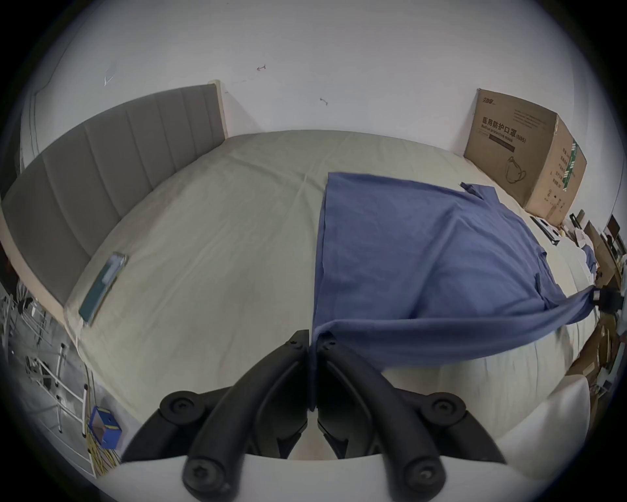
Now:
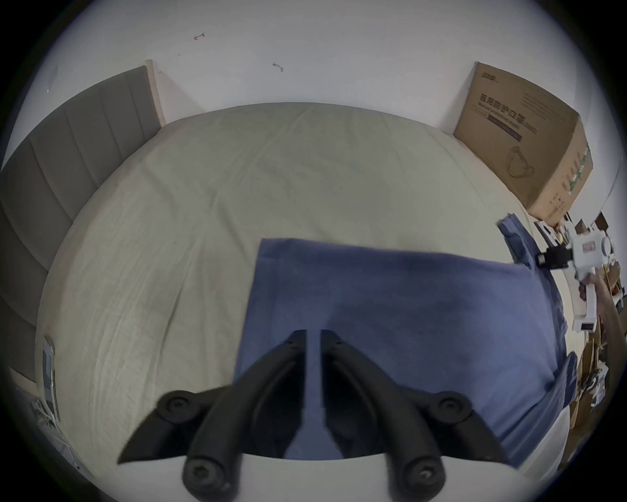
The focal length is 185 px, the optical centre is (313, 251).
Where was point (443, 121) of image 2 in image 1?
[454, 144]
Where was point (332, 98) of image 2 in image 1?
[364, 128]
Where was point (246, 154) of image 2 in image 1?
[315, 159]
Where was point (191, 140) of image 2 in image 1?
[266, 148]
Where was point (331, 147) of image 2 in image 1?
[368, 160]
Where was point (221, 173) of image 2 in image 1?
[303, 167]
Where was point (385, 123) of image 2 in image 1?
[405, 147]
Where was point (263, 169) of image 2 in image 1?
[329, 167]
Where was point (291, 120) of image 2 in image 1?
[338, 143]
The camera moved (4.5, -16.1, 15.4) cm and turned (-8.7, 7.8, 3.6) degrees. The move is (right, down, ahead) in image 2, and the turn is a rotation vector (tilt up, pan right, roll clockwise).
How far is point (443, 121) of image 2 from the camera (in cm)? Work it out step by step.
Match in image 1: (454, 144)
Lens distortion: too large to triangulate
Estimated depth ≈ 64.6 cm
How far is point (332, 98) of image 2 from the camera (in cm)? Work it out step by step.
Match in image 1: (364, 128)
Lens distortion: too large to triangulate
Estimated depth ≈ 61.9 cm
